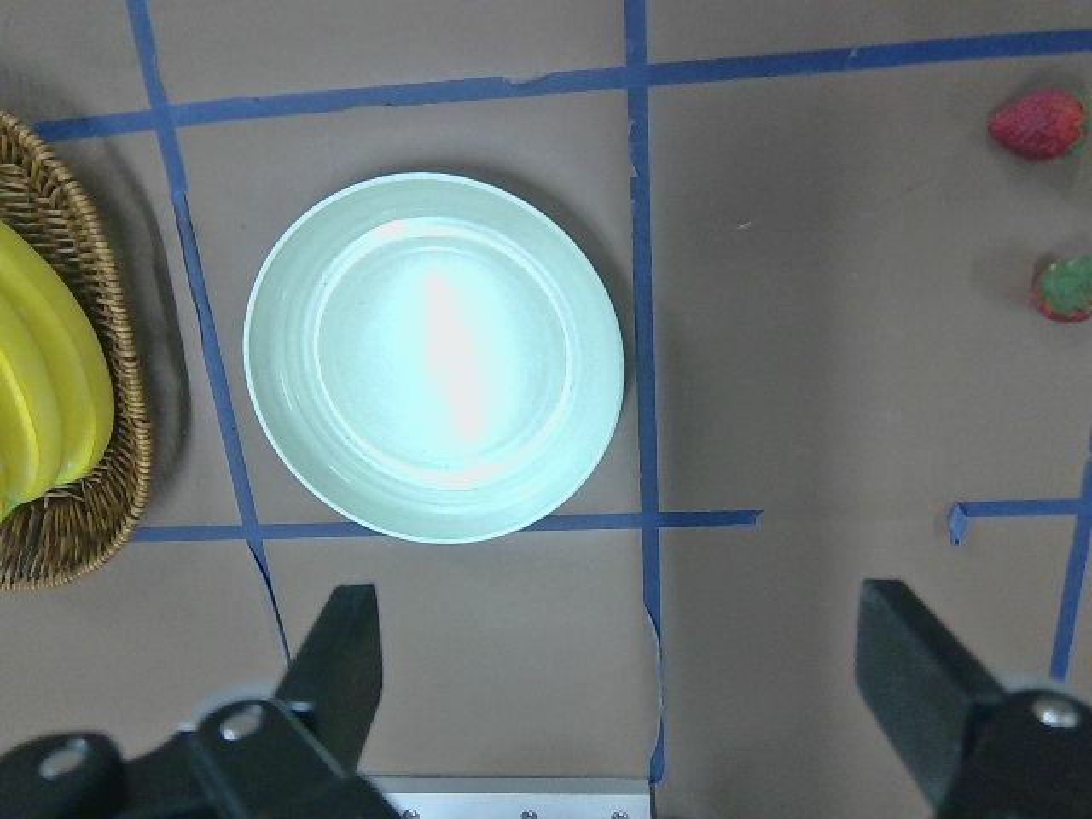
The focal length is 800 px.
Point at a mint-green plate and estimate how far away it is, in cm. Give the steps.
Pixel: (434, 357)
Endpoints: (244, 357), (623, 357)
Apparent size = 623 - 244 = 379 px
Real size: about 19.6 cm
Distance from the camera = focal length * real size / apparent size = 800 * 19.6 / 379 = 41.4 cm
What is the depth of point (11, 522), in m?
0.471
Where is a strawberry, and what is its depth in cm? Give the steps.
Pixel: (1041, 127)
Endpoints: (1025, 97), (1055, 156)
Apparent size = sqrt((1055 - 1025)^2 + (156 - 97)^2) = 66 px
Real size: about 3.0 cm
Distance from the camera = focal length * real size / apparent size = 800 * 3.0 / 66 = 36.4 cm
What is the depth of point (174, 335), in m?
0.439
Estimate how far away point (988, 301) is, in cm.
40.2
